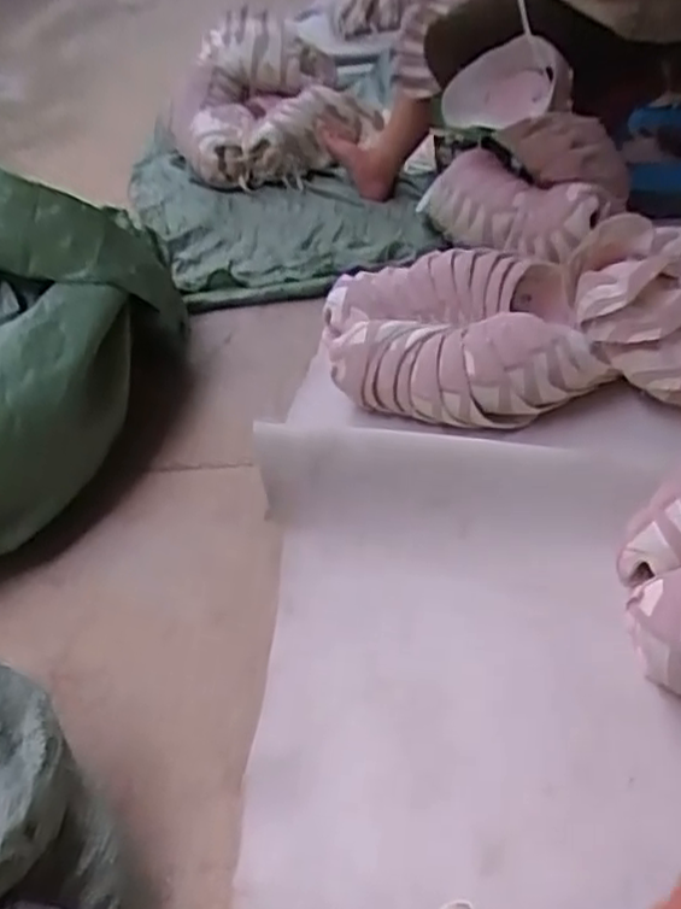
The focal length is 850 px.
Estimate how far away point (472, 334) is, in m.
1.186
